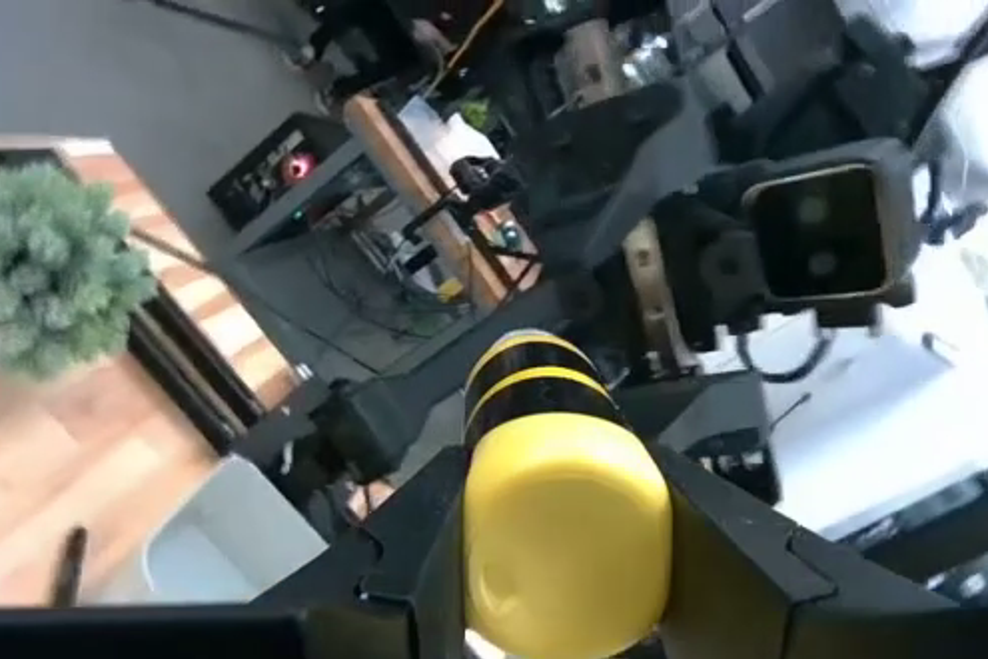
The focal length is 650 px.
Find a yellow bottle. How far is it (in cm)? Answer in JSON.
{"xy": [565, 510], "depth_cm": 8.6}
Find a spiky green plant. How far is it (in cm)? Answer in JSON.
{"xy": [20, 276], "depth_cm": 38.2}
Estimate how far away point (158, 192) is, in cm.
223.7
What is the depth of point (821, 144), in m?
0.26
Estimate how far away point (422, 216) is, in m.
1.82
